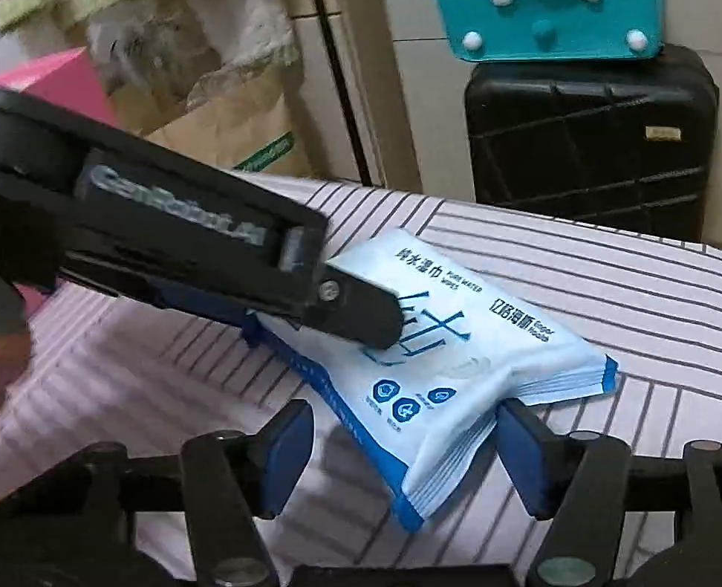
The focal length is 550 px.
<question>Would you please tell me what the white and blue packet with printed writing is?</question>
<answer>It is a packet of pure water wipes.</answer>
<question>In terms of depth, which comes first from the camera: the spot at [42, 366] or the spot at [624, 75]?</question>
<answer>the spot at [42, 366]</answer>
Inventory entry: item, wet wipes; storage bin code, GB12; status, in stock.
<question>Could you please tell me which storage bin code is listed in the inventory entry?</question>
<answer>The storage bin code listed is GB12.</answer>
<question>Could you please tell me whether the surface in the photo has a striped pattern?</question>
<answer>Yes, the surface is covered in a pattern of dark stripes.</answer>
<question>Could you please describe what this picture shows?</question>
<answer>A black gripper arm reaches over a packet of wipes lying on a striped surface, with a black case, a teal object and some bags in the background.</answer>
